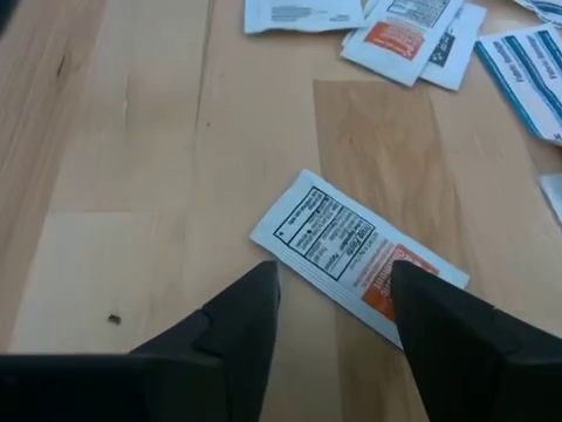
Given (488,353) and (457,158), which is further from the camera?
(457,158)

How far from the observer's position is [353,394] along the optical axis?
101 millimetres

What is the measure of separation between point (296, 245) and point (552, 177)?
97 millimetres

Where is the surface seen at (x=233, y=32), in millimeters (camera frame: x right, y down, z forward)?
(-20, -77, 166)

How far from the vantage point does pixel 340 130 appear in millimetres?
142

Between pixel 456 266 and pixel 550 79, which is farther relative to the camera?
pixel 550 79

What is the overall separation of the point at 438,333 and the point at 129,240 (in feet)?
0.307

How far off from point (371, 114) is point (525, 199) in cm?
6.3

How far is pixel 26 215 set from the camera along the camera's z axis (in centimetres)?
12.6

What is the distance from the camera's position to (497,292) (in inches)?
4.48

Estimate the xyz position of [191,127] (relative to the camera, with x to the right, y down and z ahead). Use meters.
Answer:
(-0.033, -0.031, 0.143)

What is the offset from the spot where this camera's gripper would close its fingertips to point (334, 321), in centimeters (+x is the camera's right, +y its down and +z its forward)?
(-0.1, 1.2, 0.2)

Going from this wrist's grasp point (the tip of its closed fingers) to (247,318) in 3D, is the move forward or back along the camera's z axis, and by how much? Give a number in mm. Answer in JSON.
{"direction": "back", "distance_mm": 37}

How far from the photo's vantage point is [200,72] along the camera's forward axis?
6.11 inches

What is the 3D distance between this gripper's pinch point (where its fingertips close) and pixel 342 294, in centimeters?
0.8

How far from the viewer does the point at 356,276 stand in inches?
4.58

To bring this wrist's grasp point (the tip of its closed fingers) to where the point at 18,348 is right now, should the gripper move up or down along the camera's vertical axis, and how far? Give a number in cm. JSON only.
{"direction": "down", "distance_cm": 1.8}

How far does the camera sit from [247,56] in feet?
0.523

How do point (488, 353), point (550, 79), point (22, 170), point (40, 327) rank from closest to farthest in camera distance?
point (488, 353) < point (40, 327) < point (22, 170) < point (550, 79)

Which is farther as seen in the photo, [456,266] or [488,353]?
[456,266]

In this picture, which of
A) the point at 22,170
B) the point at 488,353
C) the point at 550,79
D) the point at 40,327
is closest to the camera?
the point at 488,353

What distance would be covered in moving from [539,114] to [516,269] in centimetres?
6.7

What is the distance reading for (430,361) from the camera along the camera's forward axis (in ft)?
0.261

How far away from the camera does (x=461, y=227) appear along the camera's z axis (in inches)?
4.88

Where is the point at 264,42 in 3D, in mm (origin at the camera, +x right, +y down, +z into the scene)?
(-7, -72, 163)

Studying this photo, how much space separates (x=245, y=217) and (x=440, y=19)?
0.425 ft

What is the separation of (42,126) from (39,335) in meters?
0.076
